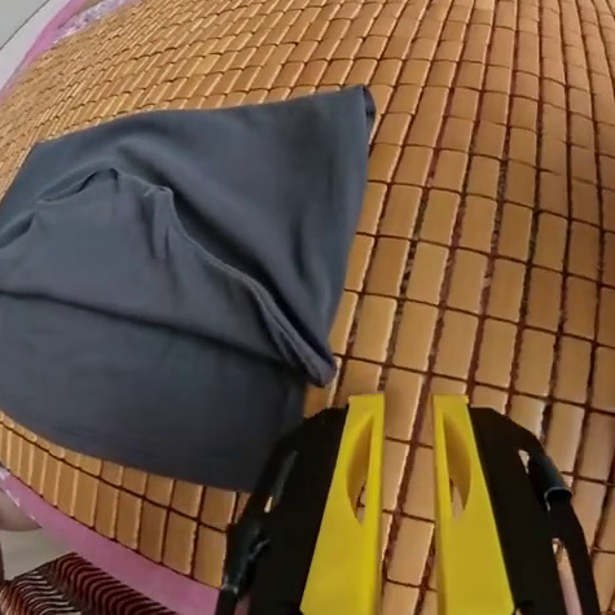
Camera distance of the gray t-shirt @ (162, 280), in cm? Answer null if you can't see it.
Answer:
28.3 cm.
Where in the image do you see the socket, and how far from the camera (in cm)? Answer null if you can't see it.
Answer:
null
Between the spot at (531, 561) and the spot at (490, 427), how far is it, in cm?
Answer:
4.2 cm.
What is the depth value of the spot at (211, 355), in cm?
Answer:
24.5 cm.
